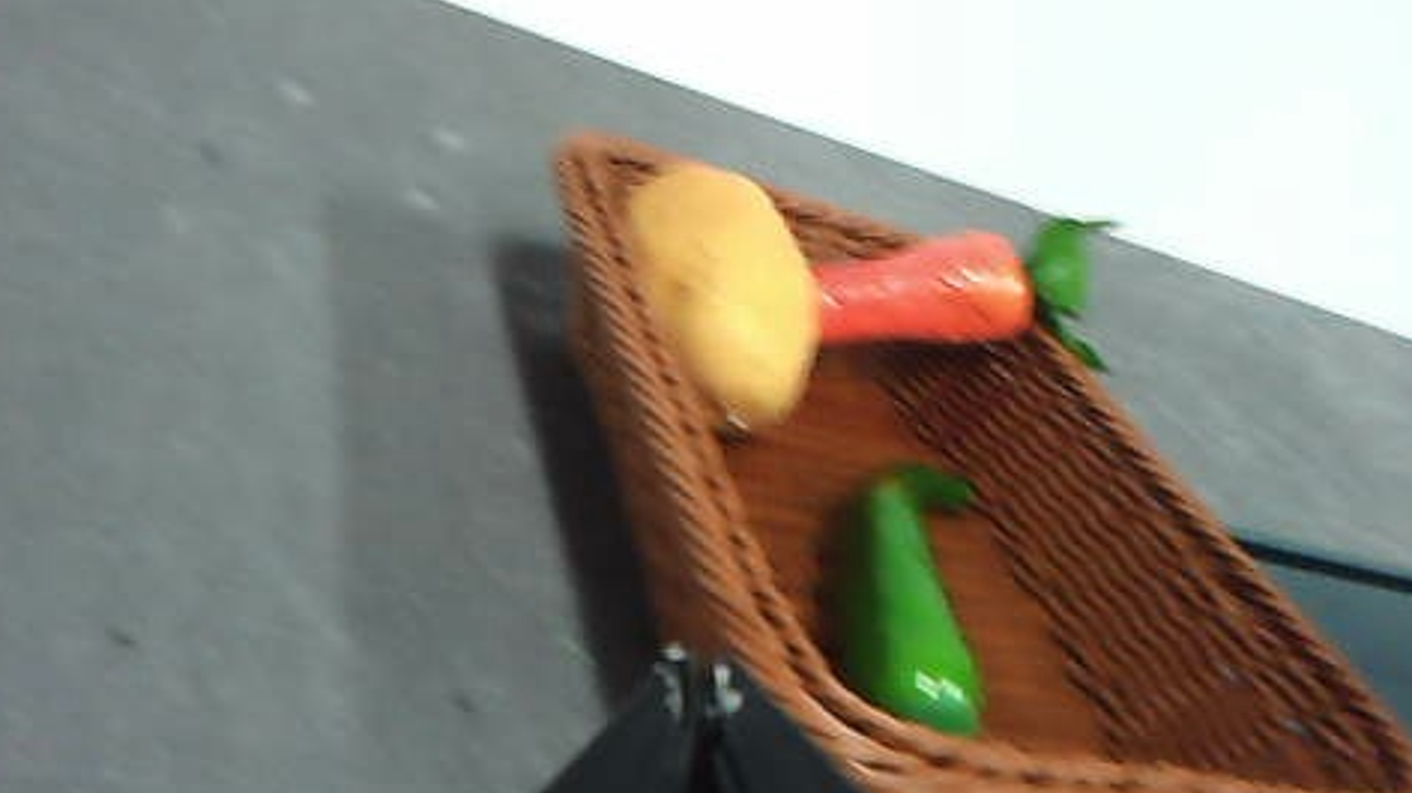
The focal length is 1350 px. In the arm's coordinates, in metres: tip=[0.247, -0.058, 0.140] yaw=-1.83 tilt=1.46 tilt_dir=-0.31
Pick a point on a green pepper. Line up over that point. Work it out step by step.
Green pepper: pixel (904, 608)
Spot straight below the gripper: below the image
Offset right in the image: about 0.089 m
Offset up in the image: about 0.171 m
Image right, in the arm's axes = (cos(yaw), sin(yaw)) = (cos(-1.83), sin(-1.83)) = (-0.256, -0.967)
Image up, in the arm's axes = (-sin(yaw), cos(yaw)) = (0.967, -0.256)
Move = offset right * image right + offset up * image up = 0.089 * (-0.256, -0.967) + 0.171 * (0.967, -0.256) = (0.143, -0.130) m
Goal = tip + move = (0.247, -0.058) + (0.143, -0.130) = (0.390, -0.188) m
Distance to move = sqrt(0.143^2 + (-0.130)^2) = 0.193 m
Lined up before the move (within 0.02 m)? 0.193 >= 0.02, so no
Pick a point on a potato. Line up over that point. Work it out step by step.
Potato: pixel (731, 291)
Spot straight below the gripper: below the image
Offset right in the image: about 0.032 m
Offset up in the image: about 0.263 m
Image right, in the arm's axes = (cos(yaw), sin(yaw)) = (cos(-1.83), sin(-1.83)) = (-0.256, -0.967)
Image up, in the arm's axes = (-sin(yaw), cos(yaw)) = (0.967, -0.256)
Move = offset right * image right + offset up * image up = 0.032 * (-0.256, -0.967) + 0.263 * (0.967, -0.256) = (0.246, -0.098) m
Goal = tip + move = (0.247, -0.058) + (0.246, -0.098) = (0.493, -0.156) m
Distance to move = sqrt(0.246^2 + (-0.098)^2) = 0.265 m
Lined up before the move (within 0.02 m)? 0.265 >= 0.02, so no
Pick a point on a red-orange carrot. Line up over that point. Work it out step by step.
Red-orange carrot: pixel (919, 291)
Spot straight below the gripper: below the image
Offset right in the image: about 0.106 m
Offset up in the image: about 0.339 m
Image right, in the arm's axes = (cos(yaw), sin(yaw)) = (cos(-1.83), sin(-1.83)) = (-0.256, -0.967)
Image up, in the arm's axes = (-sin(yaw), cos(yaw)) = (0.967, -0.256)
Move = offset right * image right + offset up * image up = 0.106 * (-0.256, -0.967) + 0.339 * (0.967, -0.256) = (0.301, -0.189) m
Goal = tip + move = (0.247, -0.058) + (0.301, -0.189) = (0.548, -0.247) m
Distance to move = sqrt(0.301^2 + (-0.189)^2) = 0.355 m
Lined up before the move (within 0.02 m)? 0.355 >= 0.02, so no
